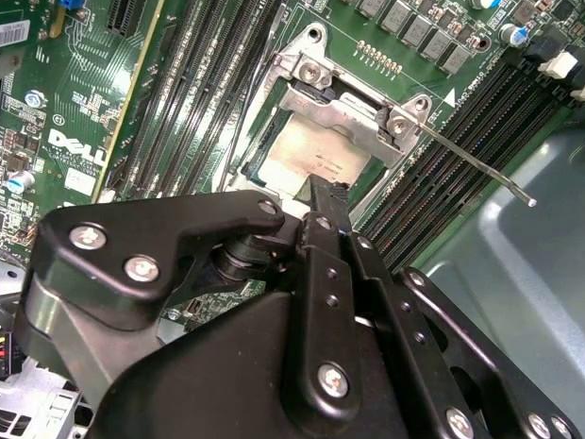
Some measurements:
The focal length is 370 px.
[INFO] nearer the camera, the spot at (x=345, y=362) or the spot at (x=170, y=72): spot at (x=345, y=362)
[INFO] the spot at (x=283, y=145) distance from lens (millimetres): 168
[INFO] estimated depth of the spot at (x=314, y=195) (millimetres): 144
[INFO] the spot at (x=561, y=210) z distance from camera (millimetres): 161
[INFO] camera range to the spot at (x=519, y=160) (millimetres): 181
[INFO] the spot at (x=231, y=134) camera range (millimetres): 171
